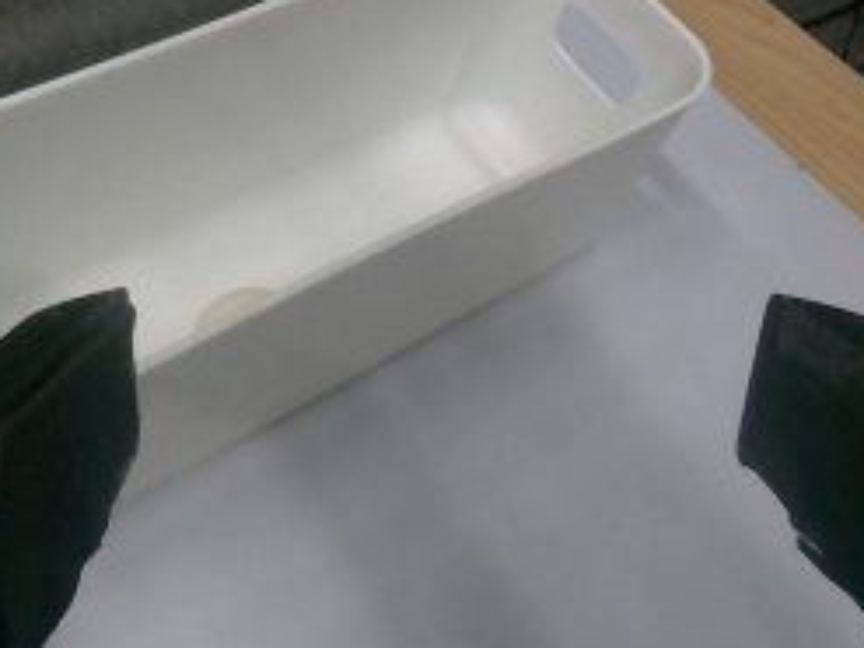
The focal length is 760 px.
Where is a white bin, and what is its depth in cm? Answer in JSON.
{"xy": [201, 208], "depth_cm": 29.7}
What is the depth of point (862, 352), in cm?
7.3
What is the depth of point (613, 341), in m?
0.292
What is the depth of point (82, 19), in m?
1.294
